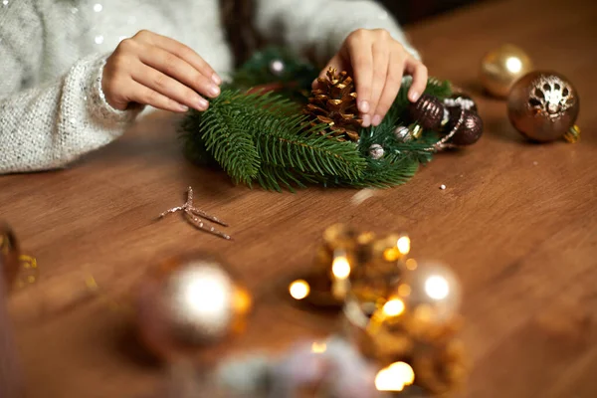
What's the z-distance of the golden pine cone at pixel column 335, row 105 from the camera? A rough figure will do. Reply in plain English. I'd estimate 77 centimeters.
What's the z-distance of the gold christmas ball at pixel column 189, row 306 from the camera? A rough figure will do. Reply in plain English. I'd estimate 59 centimeters.
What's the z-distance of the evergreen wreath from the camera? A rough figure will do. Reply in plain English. I'd estimate 76 centimeters.
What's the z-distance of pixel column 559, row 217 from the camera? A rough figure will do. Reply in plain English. I'd estimate 74 centimeters.
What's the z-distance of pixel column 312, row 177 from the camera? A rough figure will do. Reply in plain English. I'd estimate 79 centimeters.
